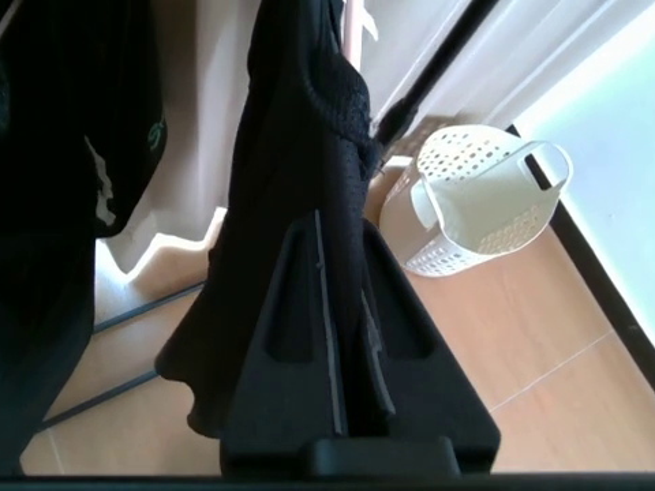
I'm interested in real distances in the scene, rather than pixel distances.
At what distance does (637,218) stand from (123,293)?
4.928ft

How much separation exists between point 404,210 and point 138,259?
0.740 meters

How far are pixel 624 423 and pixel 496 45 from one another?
1223mm

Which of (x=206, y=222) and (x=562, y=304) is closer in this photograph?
(x=206, y=222)

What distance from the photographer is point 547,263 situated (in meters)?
1.576

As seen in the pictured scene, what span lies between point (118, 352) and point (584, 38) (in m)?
1.471

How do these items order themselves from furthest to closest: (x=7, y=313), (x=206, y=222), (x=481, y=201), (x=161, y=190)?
(x=481, y=201), (x=206, y=222), (x=161, y=190), (x=7, y=313)

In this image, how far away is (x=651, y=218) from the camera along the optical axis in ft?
4.392

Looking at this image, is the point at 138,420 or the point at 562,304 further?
the point at 562,304

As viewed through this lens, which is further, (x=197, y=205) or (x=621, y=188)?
(x=621, y=188)

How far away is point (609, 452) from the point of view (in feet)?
4.573

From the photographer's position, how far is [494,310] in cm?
145.8

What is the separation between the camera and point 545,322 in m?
1.494

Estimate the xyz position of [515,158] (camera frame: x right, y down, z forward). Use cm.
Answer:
(54.7, -25.4, 133.5)

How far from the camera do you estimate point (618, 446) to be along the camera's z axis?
1408 mm

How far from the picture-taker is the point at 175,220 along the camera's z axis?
1105mm

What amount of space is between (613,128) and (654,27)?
0.269 m

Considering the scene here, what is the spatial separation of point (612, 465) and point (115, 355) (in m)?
1.475

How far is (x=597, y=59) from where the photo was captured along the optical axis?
4.323 feet

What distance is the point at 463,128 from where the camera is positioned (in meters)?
1.263

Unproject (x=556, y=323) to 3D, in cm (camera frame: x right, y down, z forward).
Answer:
(74.9, 25.9, 150.5)

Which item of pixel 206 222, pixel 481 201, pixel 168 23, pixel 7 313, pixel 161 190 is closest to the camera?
pixel 7 313

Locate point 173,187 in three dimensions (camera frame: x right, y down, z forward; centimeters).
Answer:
(-33.0, -12.5, 93.5)
